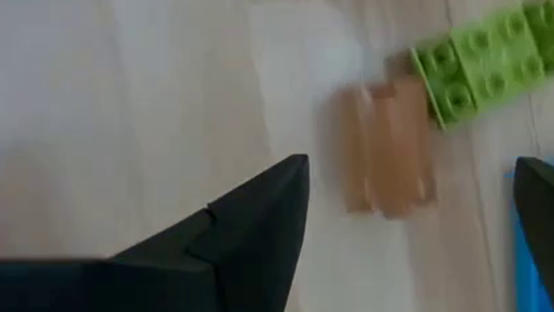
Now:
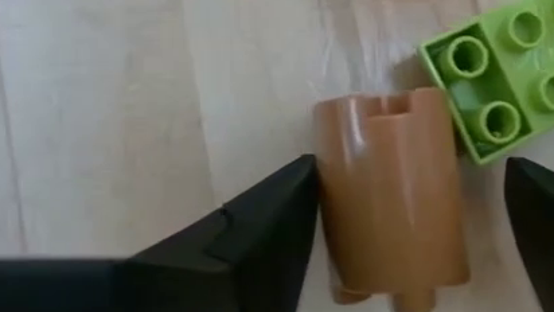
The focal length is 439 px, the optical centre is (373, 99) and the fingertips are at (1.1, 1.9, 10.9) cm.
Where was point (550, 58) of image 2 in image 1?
[493, 62]
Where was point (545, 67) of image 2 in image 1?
[490, 68]
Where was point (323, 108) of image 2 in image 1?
[345, 92]
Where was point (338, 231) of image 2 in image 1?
[349, 171]
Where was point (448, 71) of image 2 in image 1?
[429, 67]
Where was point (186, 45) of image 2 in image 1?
[252, 41]
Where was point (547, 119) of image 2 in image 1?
[488, 102]
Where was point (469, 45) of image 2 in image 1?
[443, 49]
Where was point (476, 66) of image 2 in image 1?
[447, 64]
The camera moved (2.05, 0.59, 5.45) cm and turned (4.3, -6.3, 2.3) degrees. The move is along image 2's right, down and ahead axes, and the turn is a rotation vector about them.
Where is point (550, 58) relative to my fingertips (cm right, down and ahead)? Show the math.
Same point in image 1: (493, 62)
Lens distortion: small
Corrected for the turn = (493, 62) rotated by (-4.3, 6.3, -2.3) degrees = (545, 88)
Shift in y = 88 - 58 = 30 px
Pixels from centre = 88 - 99 = -11 px
Depth = (focal length * move down - pixels from centre * move ahead) / shift = (439 * 0.59 - (-11) * 5.45) / 30 = (259.01 - (-59.95)) / 30 = 318.96 / 30 = 10.6 cm
Right of the camera = (x - centre x) * depth / focal length = (550 - 373) * 10.6 / 439 = 4.3 cm
Down from the camera = (y - centre y) * depth / focal length = (58 - 99) * 10.6 / 439 = -1.0 cm
From the fingertips = (right, down, depth) - fingertips = (4.3, -1.0, 10.6) - (1.1, 1.9, 10.9) = (3.2, -2.9, -0.3) cm
Would closing now pinch that exact spot? no
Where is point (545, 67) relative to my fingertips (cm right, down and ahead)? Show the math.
Same point in image 1: (490, 68)
Lens distortion: small
Corrected for the turn = (490, 68) rotated by (-4.3, 6.3, -2.3) degrees = (542, 95)
Shift in y = 95 - 67 = 28 px
Pixels from centre = 95 - 99 = -4 px
Depth = (focal length * move down - pixels from centre * move ahead) / shift = (439 * 0.59 - (-4) * 5.45) / 28 = (259.01 - (-21.8)) / 28 = 280.81 / 28 = 10.0 cm
Right of the camera = (x - centre x) * depth / focal length = (545 - 373) * 10.0 / 439 = 3.9 cm
Down from the camera = (y - centre y) * depth / focal length = (67 - 99) * 10.0 / 439 = -0.7 cm
From the fingertips = (right, down, depth) - fingertips = (3.9, -0.7, 10.0) - (1.1, 1.9, 10.9) = (2.8, -2.6, -0.9) cm
Would closing now pinch that exact spot? no
